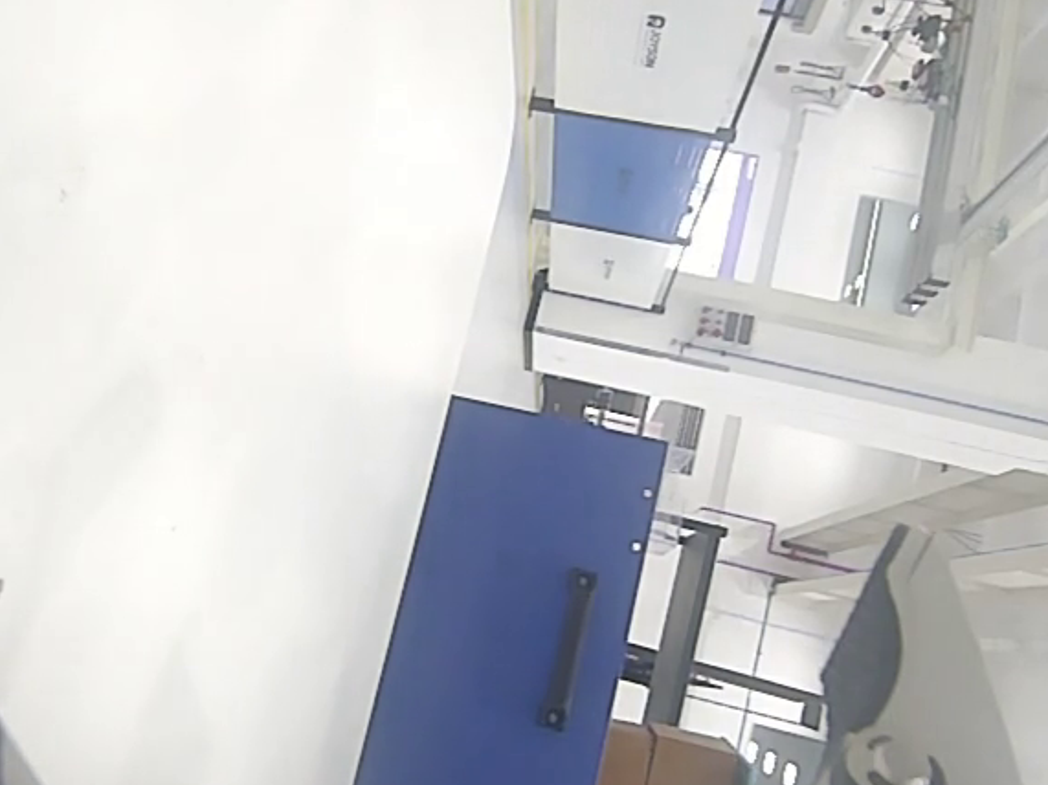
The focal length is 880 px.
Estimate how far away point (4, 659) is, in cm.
17.9
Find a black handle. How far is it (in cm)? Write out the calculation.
Location: (584, 580)
Endpoints: (551, 729), (585, 570)
Size in pixels = √((585 − 551)² + (729 − 570)²) = 163 px
Actual size ≈ 14.0 cm
Distance = focal length × actual size ÷ size in pixels = 880 × 14.0 ÷ 163 = 75.6 cm
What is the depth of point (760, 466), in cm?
745.6
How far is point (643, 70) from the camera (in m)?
4.488
